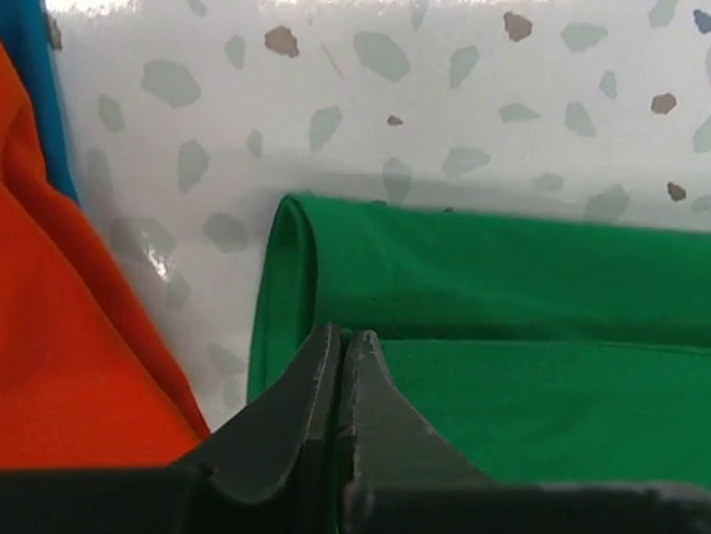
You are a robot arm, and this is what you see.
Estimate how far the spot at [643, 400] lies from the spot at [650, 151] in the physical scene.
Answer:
That's roughly 9.5 centimetres.
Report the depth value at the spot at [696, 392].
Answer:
Around 24.9 centimetres.
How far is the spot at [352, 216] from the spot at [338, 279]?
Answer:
It's about 2.2 centimetres.
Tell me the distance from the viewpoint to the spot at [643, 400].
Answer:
It's 24.6 centimetres away.
